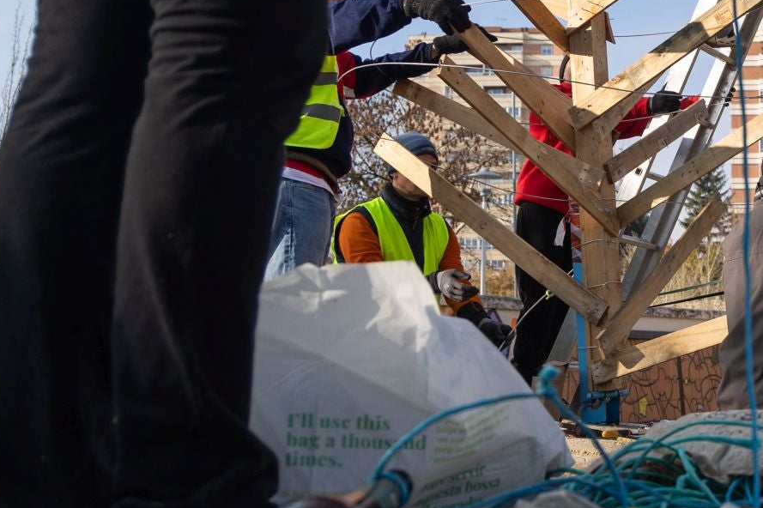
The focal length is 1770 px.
Seen from the camera, the dark work trousers at (x=149, y=48) lie at a depth of 1.83 metres.
distance from the spot at (x=45, y=197) to the white plastic bag at (x=390, y=387) is roughly 0.49 metres
From the camera's viewpoint, the closer of the spot at (x=45, y=197) and the white plastic bag at (x=390, y=387) is the spot at (x=45, y=197).
The camera depth at the spot at (x=293, y=431) is 2.02 metres.
